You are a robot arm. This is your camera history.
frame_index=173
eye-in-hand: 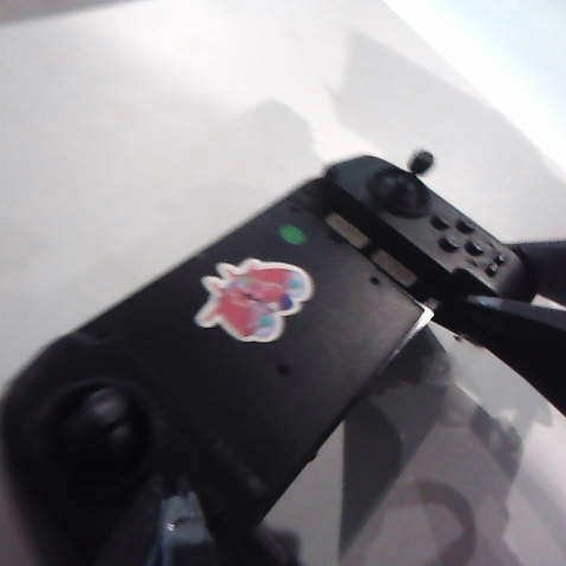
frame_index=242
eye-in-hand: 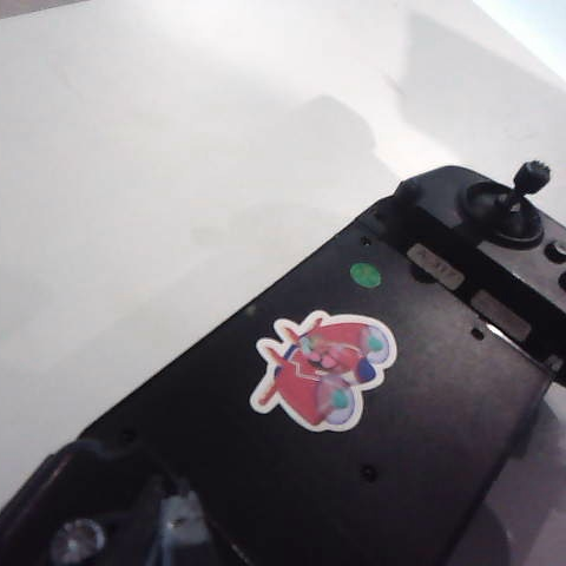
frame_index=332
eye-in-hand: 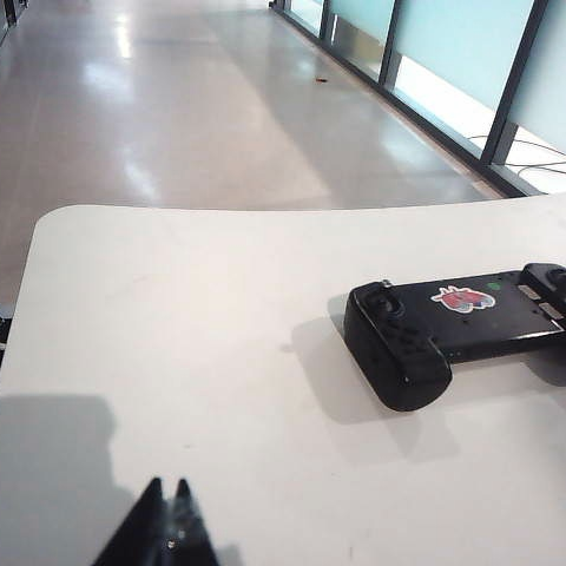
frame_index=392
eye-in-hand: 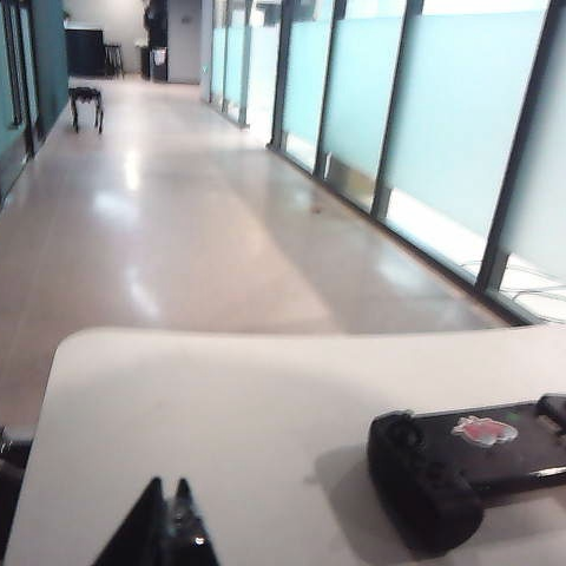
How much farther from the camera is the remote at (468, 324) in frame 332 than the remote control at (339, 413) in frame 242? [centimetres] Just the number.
27.2

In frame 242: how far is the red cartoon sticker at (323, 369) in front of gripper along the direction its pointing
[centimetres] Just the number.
5.7

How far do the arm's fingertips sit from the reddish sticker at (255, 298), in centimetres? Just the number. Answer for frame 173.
11.3

